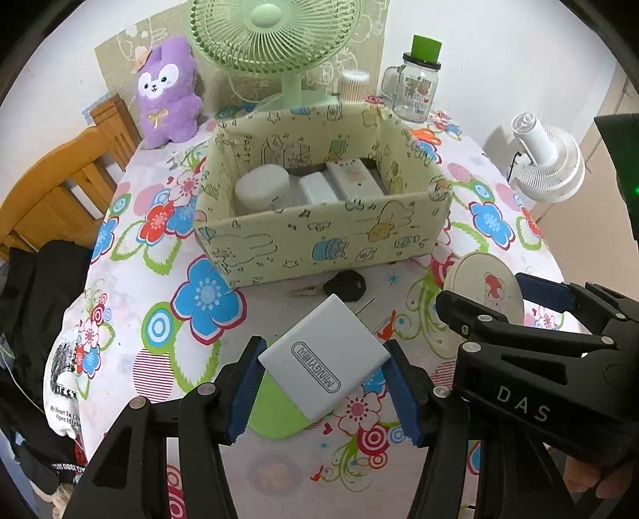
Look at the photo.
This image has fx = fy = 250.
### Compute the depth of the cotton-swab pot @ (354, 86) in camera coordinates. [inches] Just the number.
14.2

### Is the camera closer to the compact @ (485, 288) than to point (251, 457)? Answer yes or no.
yes

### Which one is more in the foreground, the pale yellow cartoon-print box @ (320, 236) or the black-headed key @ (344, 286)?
pale yellow cartoon-print box

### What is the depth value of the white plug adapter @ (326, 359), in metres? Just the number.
0.097

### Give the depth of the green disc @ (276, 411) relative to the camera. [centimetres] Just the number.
17.6

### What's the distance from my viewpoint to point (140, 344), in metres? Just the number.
0.199

